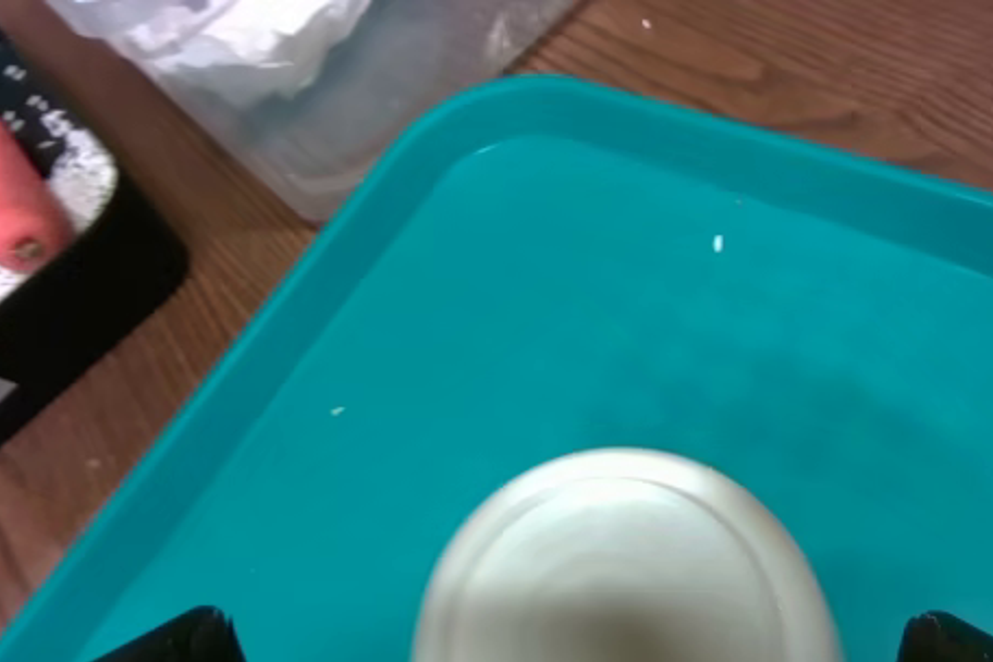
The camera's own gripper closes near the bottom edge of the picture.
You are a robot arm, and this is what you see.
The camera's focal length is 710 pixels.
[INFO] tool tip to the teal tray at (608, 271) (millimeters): 147
